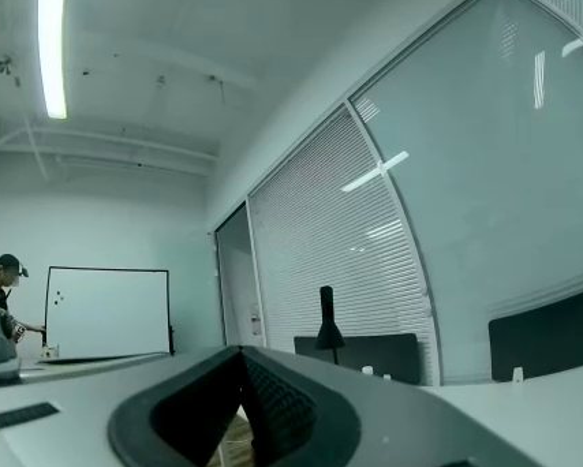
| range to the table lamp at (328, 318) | 0.73 metres. |
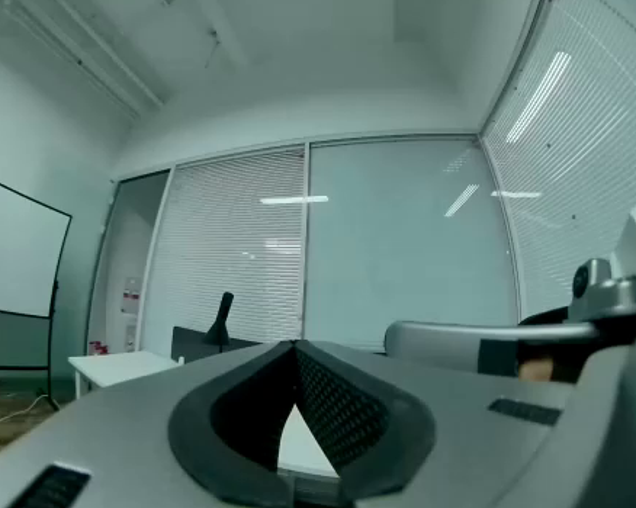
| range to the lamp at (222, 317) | 0.86 metres. |
